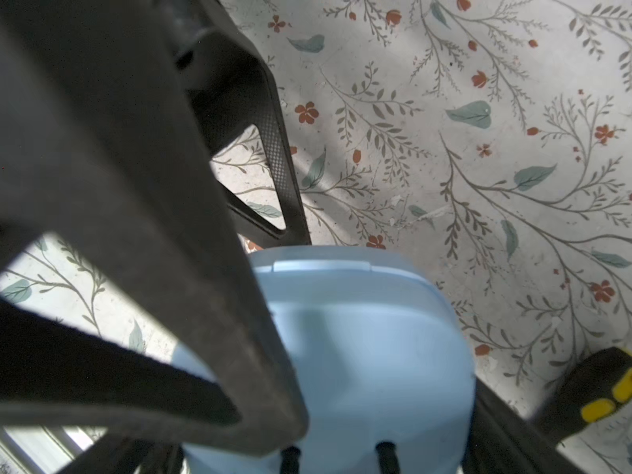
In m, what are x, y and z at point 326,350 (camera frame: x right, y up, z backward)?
(0.003, -0.029, -0.073)

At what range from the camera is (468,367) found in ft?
0.24

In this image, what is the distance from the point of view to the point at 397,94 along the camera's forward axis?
0.648 feet

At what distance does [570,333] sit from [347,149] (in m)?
0.21

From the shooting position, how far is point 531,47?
19.2 centimetres

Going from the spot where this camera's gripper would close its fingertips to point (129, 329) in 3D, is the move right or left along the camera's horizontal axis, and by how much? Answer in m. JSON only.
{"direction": "left", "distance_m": 0.143}

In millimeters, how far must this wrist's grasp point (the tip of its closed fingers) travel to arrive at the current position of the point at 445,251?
140

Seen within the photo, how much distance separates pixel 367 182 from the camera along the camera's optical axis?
198 millimetres

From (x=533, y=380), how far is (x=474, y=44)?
0.777 feet

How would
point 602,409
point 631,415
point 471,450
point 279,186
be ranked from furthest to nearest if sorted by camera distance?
point 631,415
point 602,409
point 279,186
point 471,450

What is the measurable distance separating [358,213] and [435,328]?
0.437 ft

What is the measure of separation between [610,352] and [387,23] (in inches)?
10.53

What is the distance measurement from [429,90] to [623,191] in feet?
0.52

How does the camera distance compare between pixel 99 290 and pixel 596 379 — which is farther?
pixel 99 290

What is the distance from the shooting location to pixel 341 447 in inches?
3.20

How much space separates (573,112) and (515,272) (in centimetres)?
12.0

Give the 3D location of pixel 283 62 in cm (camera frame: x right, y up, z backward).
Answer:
(-2.4, 12.5, -20.3)

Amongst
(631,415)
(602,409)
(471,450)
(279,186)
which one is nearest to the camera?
(471,450)

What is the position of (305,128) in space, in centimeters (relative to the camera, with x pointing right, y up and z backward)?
(-0.8, 7.7, -20.1)

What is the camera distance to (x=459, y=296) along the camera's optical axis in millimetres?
192

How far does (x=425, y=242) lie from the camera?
7.65 inches

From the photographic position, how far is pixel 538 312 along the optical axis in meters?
0.19

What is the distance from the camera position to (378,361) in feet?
0.24

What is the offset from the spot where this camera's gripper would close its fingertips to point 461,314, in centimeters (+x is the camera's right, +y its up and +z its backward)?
(10.3, -0.4, -9.6)

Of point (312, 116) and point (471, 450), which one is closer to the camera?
point (471, 450)

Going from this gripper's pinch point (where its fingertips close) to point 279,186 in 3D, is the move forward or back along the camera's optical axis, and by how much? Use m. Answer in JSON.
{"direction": "forward", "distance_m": 0.025}
